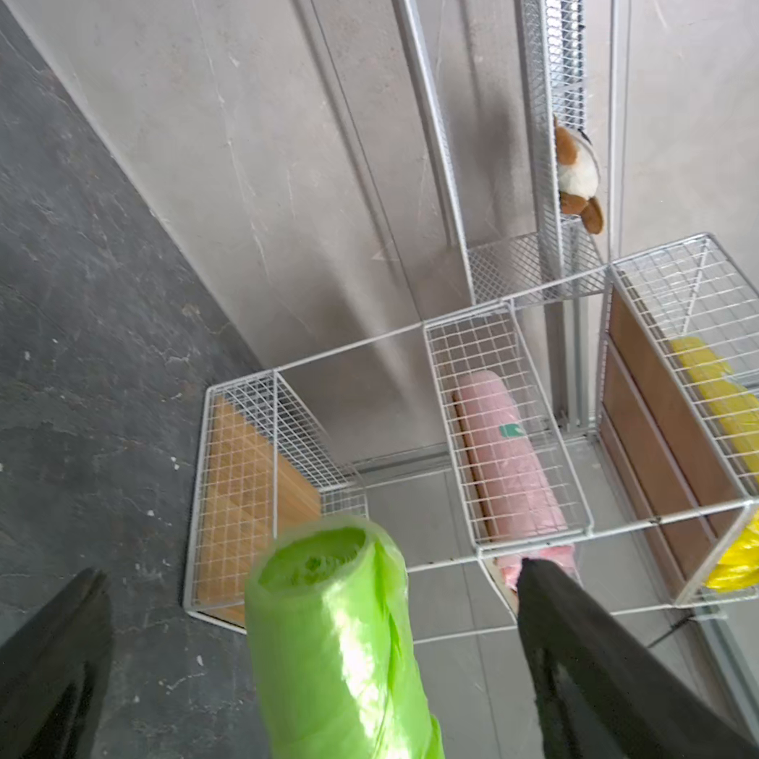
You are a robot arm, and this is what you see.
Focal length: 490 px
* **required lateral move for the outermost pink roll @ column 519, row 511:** Right
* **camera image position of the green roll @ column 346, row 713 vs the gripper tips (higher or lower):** Lower
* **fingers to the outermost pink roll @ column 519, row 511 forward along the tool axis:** 18.8 centimetres
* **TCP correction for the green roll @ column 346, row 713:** Right 0.8 centimetres and down 6.8 centimetres
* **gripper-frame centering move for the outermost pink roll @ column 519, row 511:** Right 14.3 centimetres and down 17.9 centimetres
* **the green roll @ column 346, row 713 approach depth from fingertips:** 1.4 centimetres
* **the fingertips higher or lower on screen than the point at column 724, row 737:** Higher
